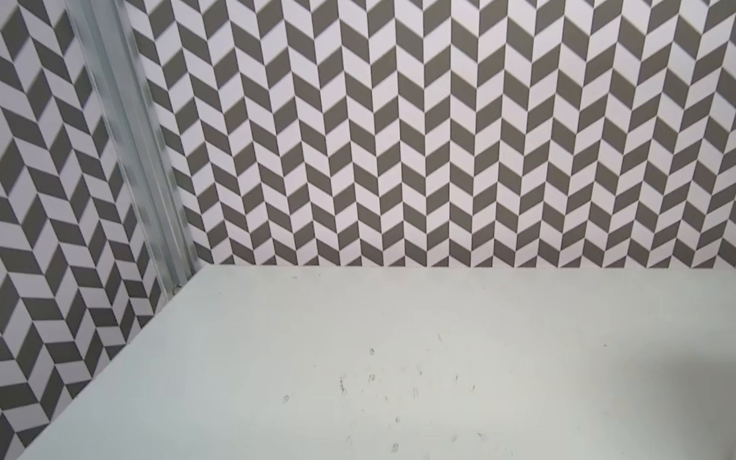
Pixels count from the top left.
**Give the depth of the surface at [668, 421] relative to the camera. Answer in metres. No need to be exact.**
approx. 0.27 metres

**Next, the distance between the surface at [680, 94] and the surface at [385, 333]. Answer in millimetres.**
approx. 351 millimetres

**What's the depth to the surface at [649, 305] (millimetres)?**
approx. 396 millimetres

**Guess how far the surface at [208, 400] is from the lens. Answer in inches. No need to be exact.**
approx. 13 inches

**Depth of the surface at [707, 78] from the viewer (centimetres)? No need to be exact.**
approx. 40 centimetres

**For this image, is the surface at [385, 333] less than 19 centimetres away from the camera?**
no

